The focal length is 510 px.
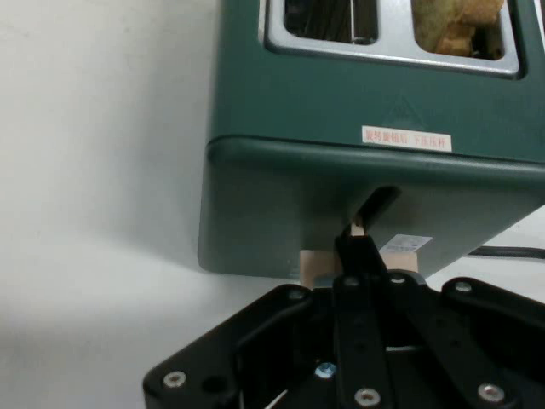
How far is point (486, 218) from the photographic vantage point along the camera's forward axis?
0.201 m

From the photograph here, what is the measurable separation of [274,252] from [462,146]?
4.35 inches

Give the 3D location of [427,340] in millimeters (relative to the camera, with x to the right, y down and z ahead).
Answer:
(33, 29, 112)

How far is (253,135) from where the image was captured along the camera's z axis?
0.162 metres

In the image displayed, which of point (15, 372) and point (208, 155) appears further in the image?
point (15, 372)

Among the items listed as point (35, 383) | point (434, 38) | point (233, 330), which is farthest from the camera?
point (35, 383)

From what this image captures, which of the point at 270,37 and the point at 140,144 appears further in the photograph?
the point at 140,144

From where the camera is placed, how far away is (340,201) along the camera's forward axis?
0.616ft

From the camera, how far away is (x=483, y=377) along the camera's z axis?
96mm

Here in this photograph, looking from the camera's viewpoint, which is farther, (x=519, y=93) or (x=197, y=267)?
(x=197, y=267)

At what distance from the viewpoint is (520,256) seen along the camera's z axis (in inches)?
12.95

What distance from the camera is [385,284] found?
0.490 feet

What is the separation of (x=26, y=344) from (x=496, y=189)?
0.792ft

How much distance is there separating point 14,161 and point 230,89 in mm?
202

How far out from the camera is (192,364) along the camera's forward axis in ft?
0.373

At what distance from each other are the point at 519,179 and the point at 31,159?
268mm

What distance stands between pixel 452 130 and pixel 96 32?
0.273m

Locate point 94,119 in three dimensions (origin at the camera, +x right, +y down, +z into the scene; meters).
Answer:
(-0.114, -0.053, 0.329)

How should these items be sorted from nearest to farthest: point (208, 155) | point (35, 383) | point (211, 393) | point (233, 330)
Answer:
point (211, 393) < point (233, 330) < point (208, 155) < point (35, 383)

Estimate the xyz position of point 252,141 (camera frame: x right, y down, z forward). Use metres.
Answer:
(-0.006, -0.020, 0.162)

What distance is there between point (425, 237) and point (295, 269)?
8.3 centimetres

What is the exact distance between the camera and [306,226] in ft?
0.703

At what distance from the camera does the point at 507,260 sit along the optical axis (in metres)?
0.335
